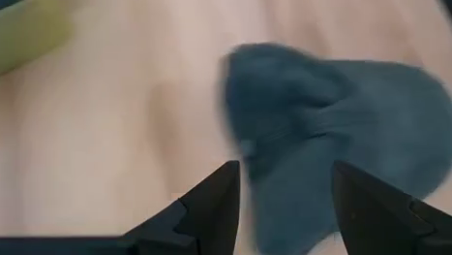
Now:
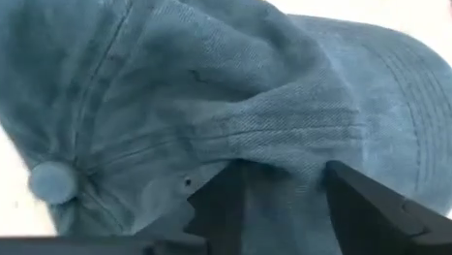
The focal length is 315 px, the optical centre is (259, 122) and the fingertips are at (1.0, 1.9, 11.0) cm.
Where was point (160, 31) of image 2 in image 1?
[287, 80]
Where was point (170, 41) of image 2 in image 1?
[291, 84]
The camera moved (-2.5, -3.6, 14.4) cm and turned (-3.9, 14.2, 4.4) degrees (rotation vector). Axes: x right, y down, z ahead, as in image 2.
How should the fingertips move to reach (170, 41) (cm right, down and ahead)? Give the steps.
Match in image 1: (291, 84)
Lens distortion: too large to triangulate
Depth ≈ 10.7 cm
Right of the camera = (x - centre x) × depth / focal length = (170 - 259) × 10.7 / 315 = -3.0 cm
Down from the camera = (y - centre y) × depth / focal length = (41 - 122) × 10.7 / 315 = -2.8 cm
Offset = (right, down, depth) - fingertips = (-3.0, -2.8, 10.7) - (1.0, 1.9, 11.0) = (-4.0, -4.7, -0.3) cm
Between the fingers? no
